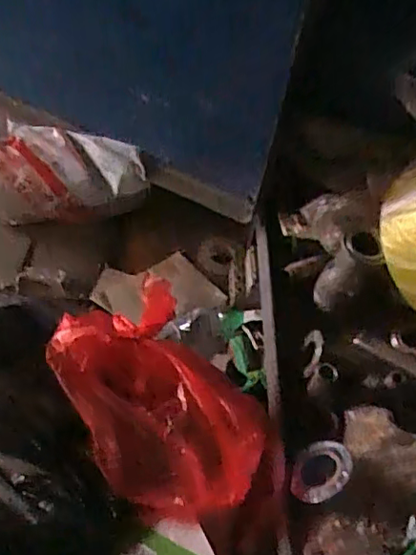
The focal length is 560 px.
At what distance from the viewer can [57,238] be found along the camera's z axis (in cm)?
77.3

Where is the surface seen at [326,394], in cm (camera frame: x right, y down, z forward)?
(12.0, 11.9, 56.7)

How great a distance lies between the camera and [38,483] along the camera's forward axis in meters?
0.486

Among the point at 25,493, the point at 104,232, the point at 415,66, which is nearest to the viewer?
the point at 25,493

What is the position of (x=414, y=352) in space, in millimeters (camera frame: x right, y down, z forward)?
(213, 79, 596)

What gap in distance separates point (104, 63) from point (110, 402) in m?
0.356

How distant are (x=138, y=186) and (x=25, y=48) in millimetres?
179

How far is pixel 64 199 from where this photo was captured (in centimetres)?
67.3

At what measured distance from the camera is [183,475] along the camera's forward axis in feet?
1.503

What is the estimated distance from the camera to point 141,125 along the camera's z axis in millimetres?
735

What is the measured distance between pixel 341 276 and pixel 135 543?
0.340m

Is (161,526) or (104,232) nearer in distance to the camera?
(161,526)

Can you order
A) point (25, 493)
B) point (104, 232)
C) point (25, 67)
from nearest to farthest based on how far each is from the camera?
1. point (25, 493)
2. point (25, 67)
3. point (104, 232)

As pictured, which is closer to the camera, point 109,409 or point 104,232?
point 109,409

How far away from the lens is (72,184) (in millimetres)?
663

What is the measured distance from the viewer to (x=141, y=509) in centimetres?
45.6

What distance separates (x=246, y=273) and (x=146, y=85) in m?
0.232

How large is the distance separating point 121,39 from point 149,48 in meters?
0.029

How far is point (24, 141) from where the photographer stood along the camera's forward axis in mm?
698

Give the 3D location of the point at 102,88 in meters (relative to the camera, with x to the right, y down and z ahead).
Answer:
(-0.121, -0.206, 0.676)

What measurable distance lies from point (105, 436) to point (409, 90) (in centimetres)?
45.4

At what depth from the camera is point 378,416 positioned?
515 millimetres

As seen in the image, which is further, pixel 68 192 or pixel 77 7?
pixel 68 192
